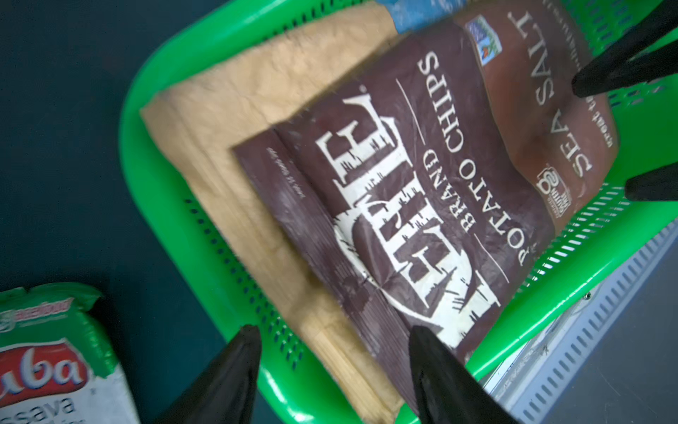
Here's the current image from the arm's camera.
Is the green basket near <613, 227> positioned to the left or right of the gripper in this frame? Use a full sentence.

In the photo, the green basket near <613, 227> is found to the right of the gripper.

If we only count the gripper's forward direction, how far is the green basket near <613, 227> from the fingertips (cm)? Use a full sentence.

The forward offset of the green basket near <613, 227> from the gripper's fingertips along the tool axis is 8.7 centimetres.

